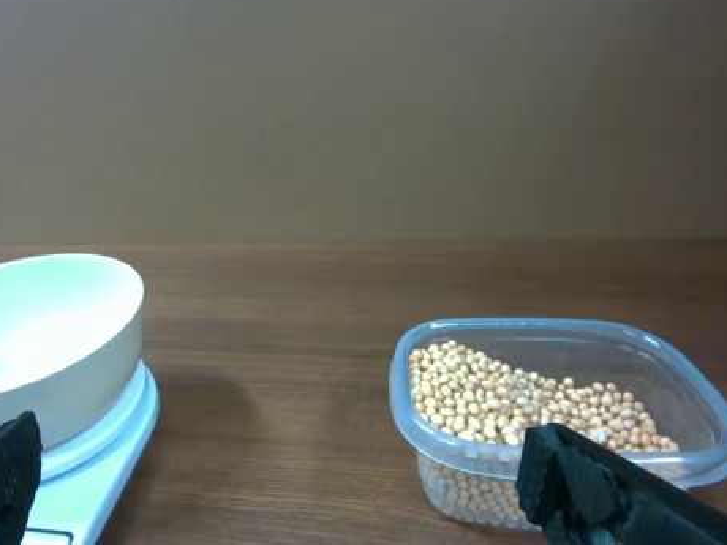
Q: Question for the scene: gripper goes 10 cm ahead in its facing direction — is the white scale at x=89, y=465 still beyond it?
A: Yes.
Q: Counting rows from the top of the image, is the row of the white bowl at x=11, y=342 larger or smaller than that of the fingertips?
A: The row number is smaller for the white bowl at x=11, y=342.
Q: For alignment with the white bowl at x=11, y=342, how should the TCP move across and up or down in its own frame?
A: You'd move 21.1 cm left and 14.5 cm down.
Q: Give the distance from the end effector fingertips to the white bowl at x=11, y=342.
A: Around 35.9 cm to the white bowl.
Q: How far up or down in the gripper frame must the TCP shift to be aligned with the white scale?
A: 16.8 cm down.
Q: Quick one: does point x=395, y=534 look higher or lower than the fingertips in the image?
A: In the image, point x=395, y=534 appears lower than the fingertips.
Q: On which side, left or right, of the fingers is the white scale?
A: From what I can see, left.
